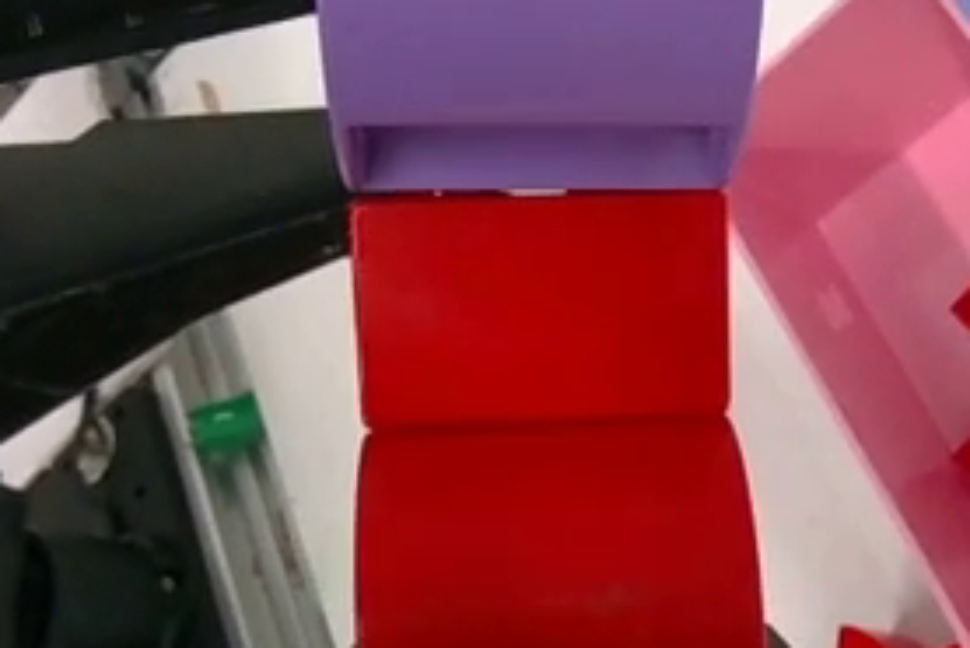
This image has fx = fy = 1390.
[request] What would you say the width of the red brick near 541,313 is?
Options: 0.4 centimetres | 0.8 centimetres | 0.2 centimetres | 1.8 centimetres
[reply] 1.8 centimetres
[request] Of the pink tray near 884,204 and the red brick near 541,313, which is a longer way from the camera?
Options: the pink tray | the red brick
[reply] the pink tray
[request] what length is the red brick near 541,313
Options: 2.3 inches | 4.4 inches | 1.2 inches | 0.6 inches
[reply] 1.2 inches
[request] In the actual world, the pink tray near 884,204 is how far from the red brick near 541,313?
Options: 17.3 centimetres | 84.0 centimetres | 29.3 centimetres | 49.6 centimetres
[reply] 29.3 centimetres
